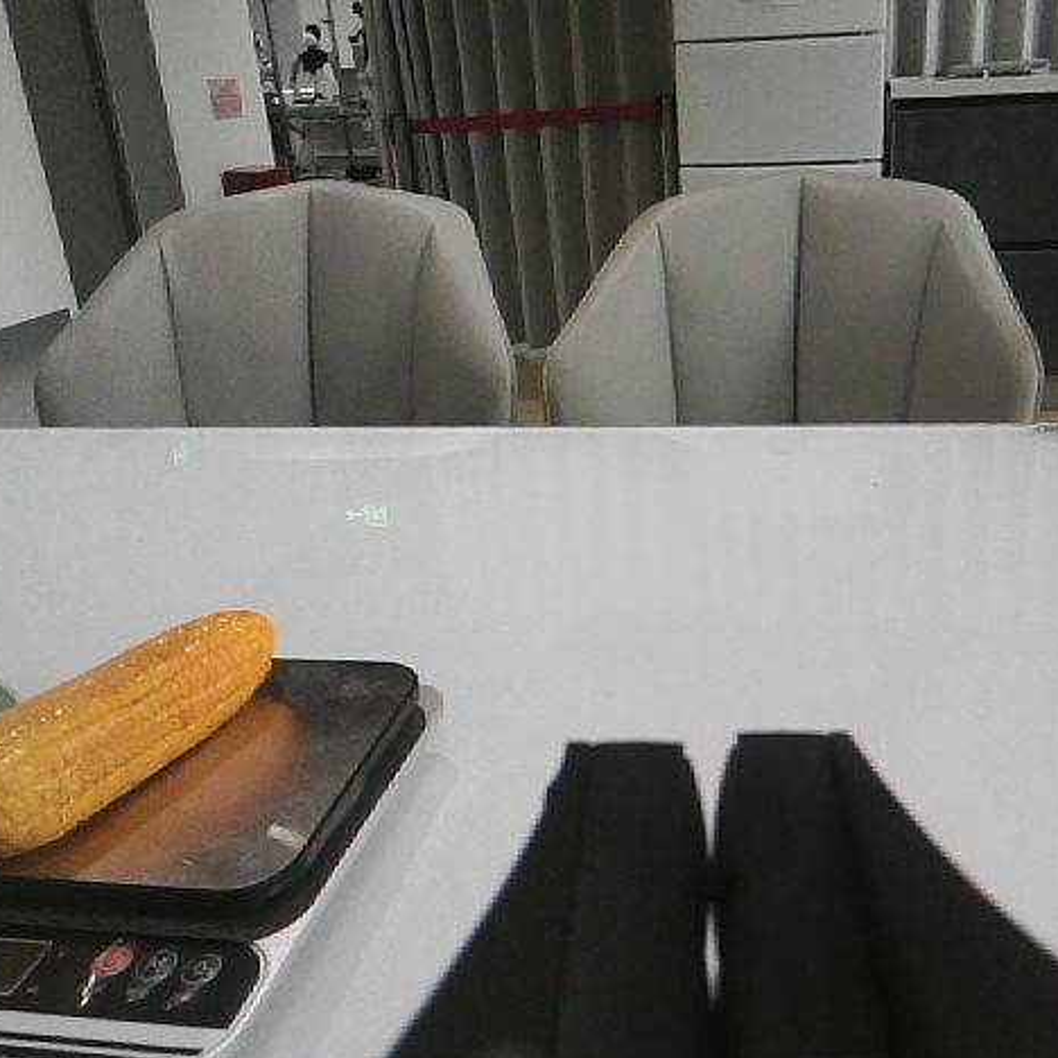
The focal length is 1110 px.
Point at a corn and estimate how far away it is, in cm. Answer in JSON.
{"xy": [73, 747], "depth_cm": 36.9}
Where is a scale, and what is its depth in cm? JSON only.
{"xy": [129, 943], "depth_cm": 34.7}
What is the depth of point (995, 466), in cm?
78.3
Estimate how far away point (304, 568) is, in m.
0.667
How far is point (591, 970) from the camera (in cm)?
7.8
